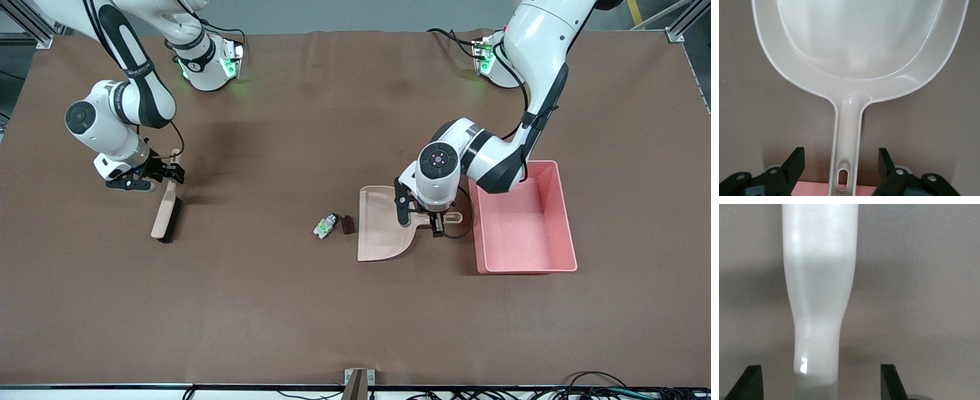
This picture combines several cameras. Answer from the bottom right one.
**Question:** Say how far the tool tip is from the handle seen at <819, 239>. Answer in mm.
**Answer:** Approximately 78 mm.

